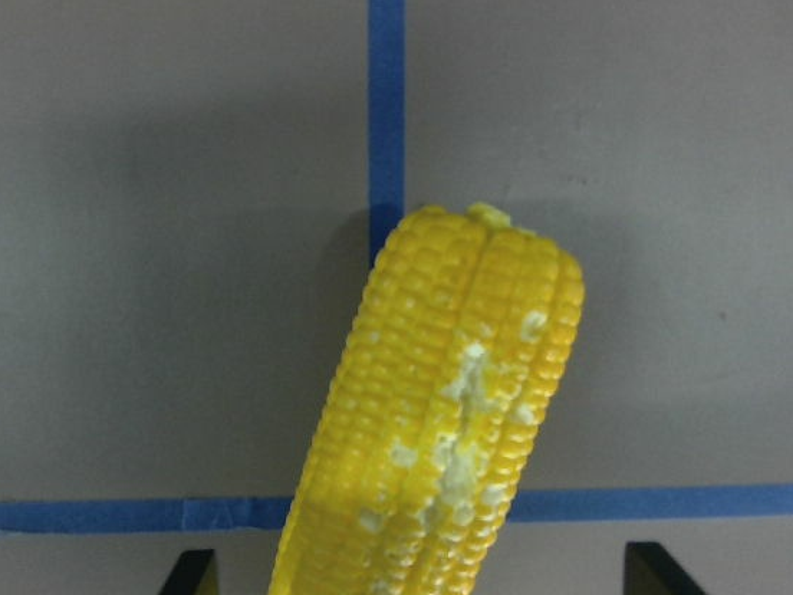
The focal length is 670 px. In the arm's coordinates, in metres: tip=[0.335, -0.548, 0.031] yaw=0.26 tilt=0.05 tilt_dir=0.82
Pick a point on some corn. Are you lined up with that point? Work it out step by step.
Corn: at (457, 348)
Going straight down, the gripper lands at: (416, 560)
Offset right in the picture ≈ 0.009 m
Offset up in the picture ≈ 0.053 m
Picture right, in the arm's axes = (cos(yaw), sin(yaw)) = (cos(0.26), sin(0.26)) = (0.966, 0.257)
Picture up, in the arm's axes = (-sin(yaw), cos(yaw)) = (-0.257, 0.966)
Move = offset right * picture right + offset up * picture up = 0.009 * (0.966, 0.257) + 0.053 * (-0.257, 0.966) = (-0.005, 0.054) m
New position = tip + move = (0.335, -0.548) + (-0.005, 0.054) = (0.330, -0.494) m
Distance to move = sqrt((-0.005)^2 + 0.054^2) = 0.054 m
Lined up (within 0.02 m)? 0.054 >= 0.02, so no
